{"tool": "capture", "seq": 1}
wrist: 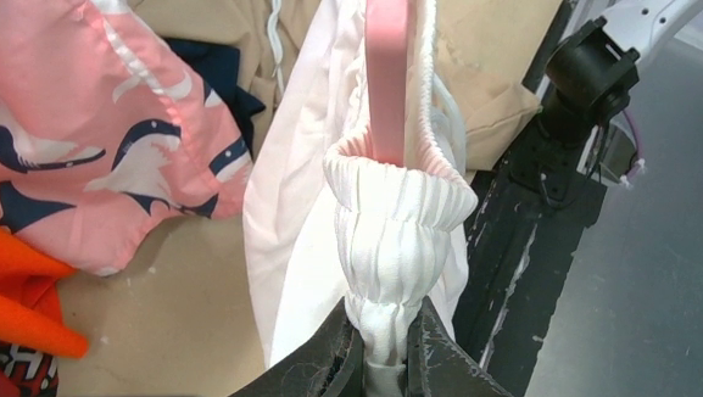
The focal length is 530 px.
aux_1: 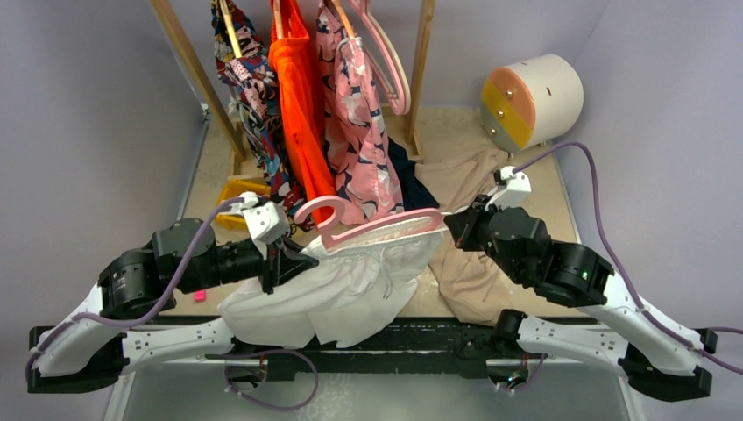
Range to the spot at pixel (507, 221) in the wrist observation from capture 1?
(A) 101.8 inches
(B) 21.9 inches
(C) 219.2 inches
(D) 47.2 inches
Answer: (B) 21.9 inches
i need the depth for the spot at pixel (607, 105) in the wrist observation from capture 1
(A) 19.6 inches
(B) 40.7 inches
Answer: (A) 19.6 inches
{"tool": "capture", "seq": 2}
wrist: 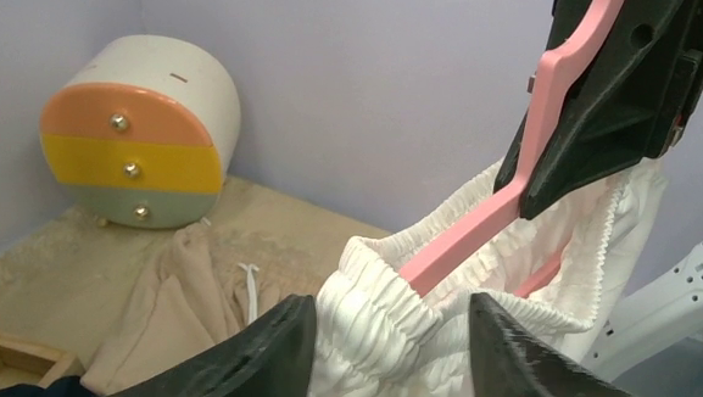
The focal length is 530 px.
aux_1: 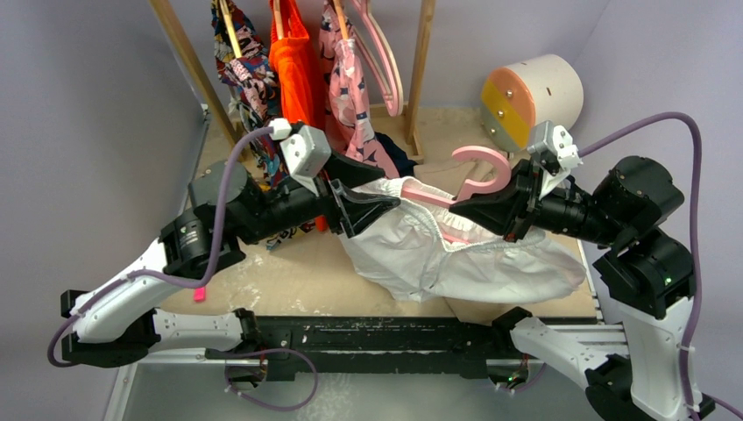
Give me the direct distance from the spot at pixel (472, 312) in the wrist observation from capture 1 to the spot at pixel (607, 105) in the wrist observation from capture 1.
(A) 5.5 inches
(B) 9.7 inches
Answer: (B) 9.7 inches
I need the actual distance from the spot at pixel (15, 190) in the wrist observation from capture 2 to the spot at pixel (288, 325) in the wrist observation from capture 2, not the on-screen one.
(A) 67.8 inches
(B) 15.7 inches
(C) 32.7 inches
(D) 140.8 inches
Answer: (C) 32.7 inches
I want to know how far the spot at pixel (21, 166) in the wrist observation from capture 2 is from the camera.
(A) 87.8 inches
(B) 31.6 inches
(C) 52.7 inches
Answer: (B) 31.6 inches
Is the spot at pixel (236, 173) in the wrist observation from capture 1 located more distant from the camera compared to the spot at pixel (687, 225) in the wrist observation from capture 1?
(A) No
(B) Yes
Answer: (A) No
